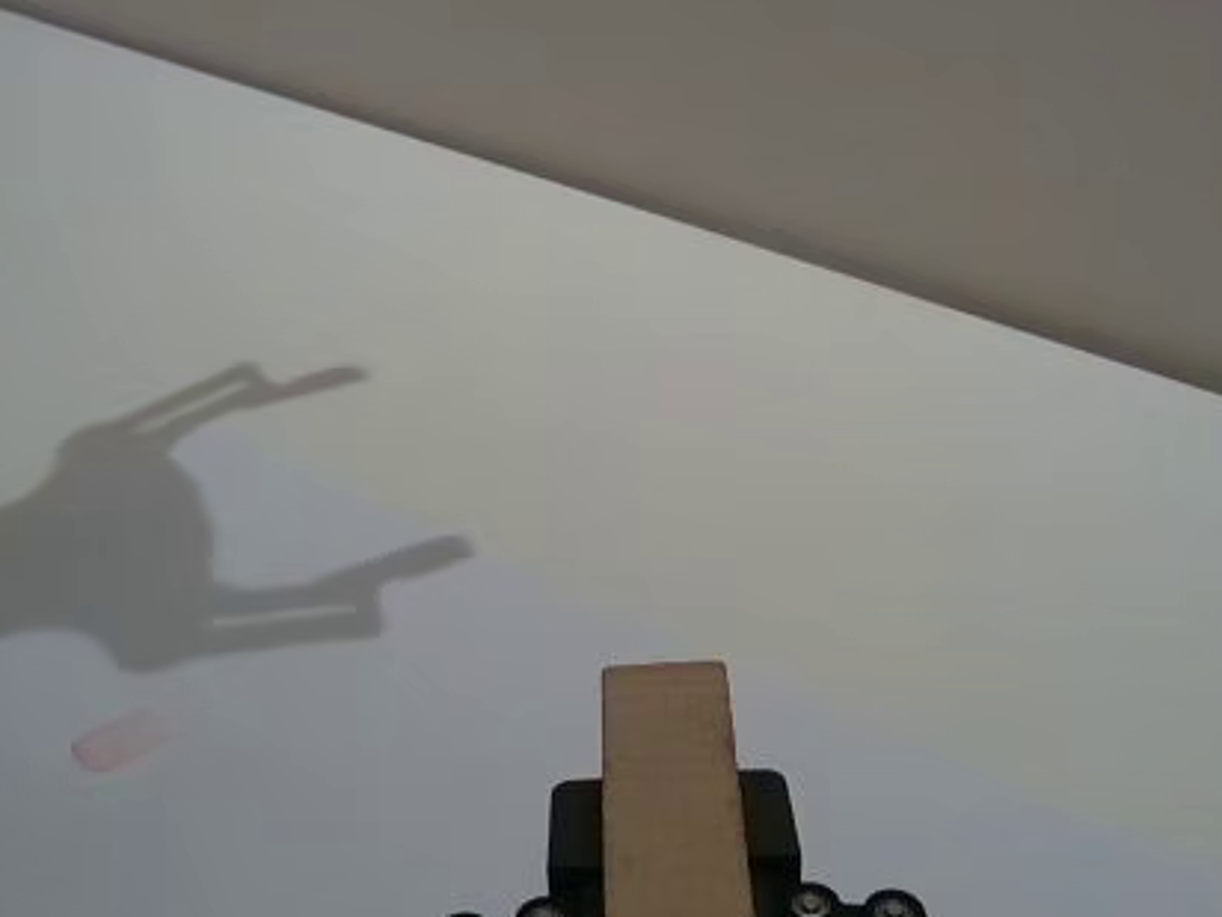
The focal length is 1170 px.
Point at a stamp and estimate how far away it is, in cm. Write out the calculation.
Position in the image: (671, 823)
Edges: (604, 860), (746, 853)
Apparent size = sqrt((746 - 604)^2 + (860 - 853)^2) = 142 px
True size ≈ 1.8 cm
Depth = focal length * true size / apparent size = 1170 * 1.8 / 142 = 14.8 cm
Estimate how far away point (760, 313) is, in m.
0.394
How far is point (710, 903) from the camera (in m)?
0.140
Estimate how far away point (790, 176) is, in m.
0.410
